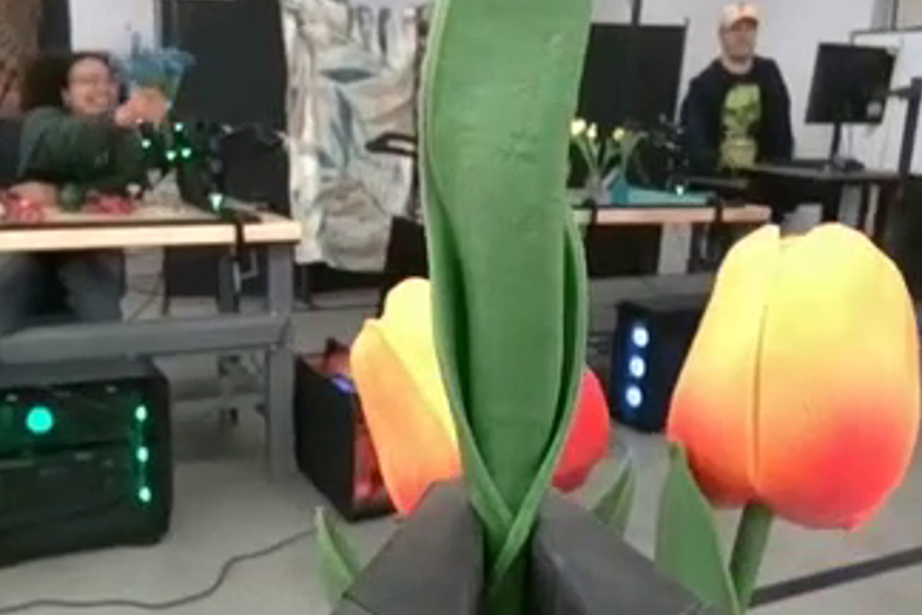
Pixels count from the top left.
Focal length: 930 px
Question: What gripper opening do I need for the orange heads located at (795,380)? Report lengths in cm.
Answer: 3.2 centimeters

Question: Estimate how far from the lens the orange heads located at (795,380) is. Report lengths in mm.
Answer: 124 millimeters

